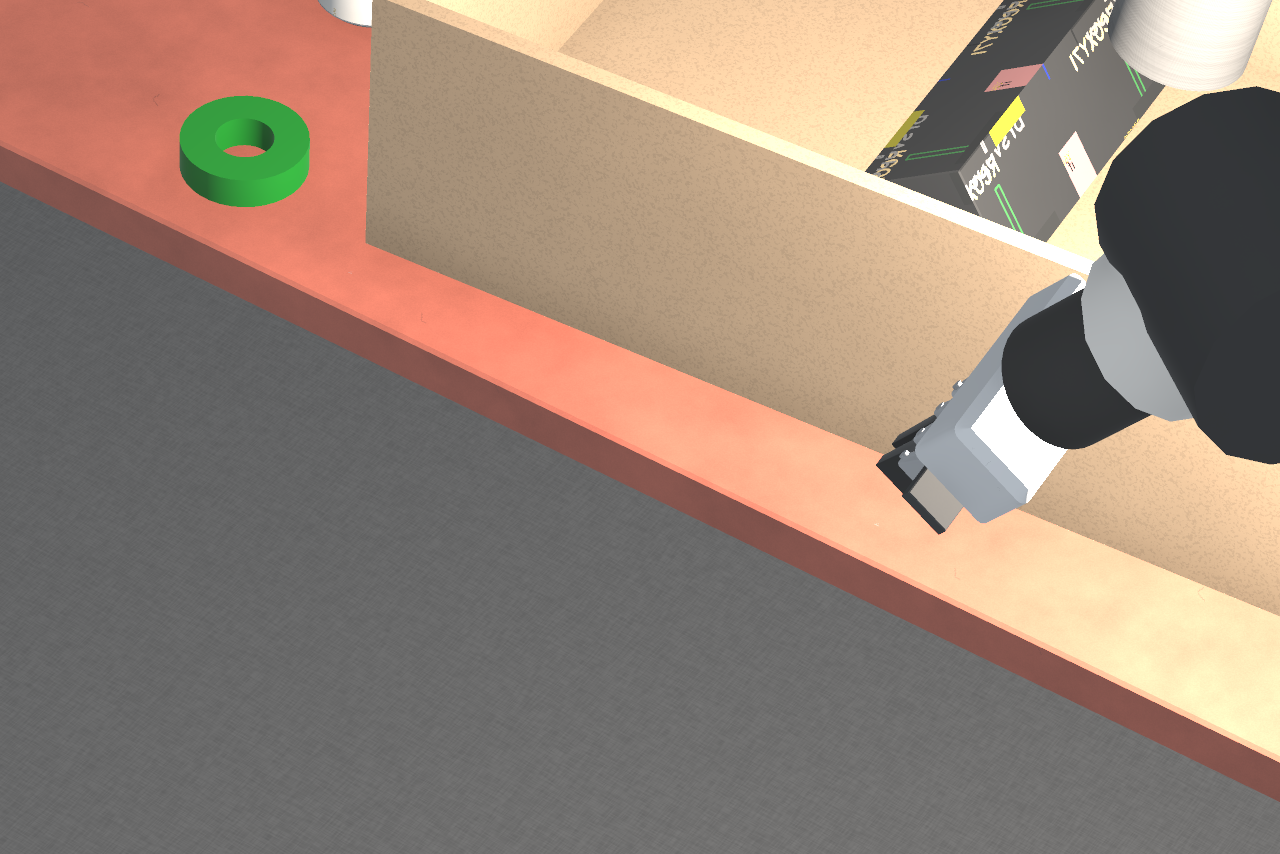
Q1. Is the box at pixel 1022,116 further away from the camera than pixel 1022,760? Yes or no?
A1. No

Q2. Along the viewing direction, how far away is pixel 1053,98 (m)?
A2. From the lens, pixel 1053,98 is about 2.98 m away.

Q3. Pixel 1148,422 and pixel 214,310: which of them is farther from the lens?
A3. For pixel 1148,422 versus pixel 214,310, the deeper object is pixel 214,310.

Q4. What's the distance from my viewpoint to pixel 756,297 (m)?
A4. The camera sees pixel 756,297 at a depth of 2.87 m.

